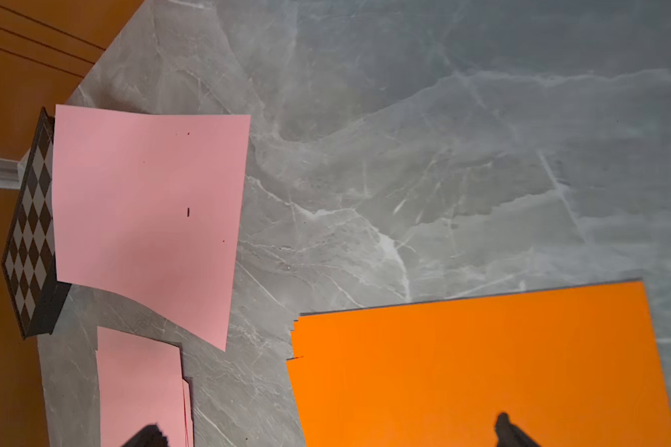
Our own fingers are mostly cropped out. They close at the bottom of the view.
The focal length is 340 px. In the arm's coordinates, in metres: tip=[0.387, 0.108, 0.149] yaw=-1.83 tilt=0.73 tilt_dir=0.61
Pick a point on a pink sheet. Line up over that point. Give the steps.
Pink sheet: at (148, 174)
Spot straight below the gripper: (454, 337)
Offset right in the image ~ -0.352 m
Offset up in the image ~ 0.128 m
Image right, in the arm's axes = (cos(yaw), sin(yaw)) = (cos(-1.83), sin(-1.83)) = (-0.256, -0.967)
Image up, in the arm's axes = (-sin(yaw), cos(yaw)) = (0.967, -0.256)
Move = offset right * image right + offset up * image up = -0.352 * (-0.256, -0.967) + 0.128 * (0.967, -0.256) = (0.214, 0.308) m
New position = tip + move = (0.387, 0.108) + (0.214, 0.308) = (0.601, 0.416) m
Length of the move = sqrt(0.214**2 + 0.308**2) = 0.375 m
Lined up already (within 0.02 m)? 0.375 >= 0.02, so no
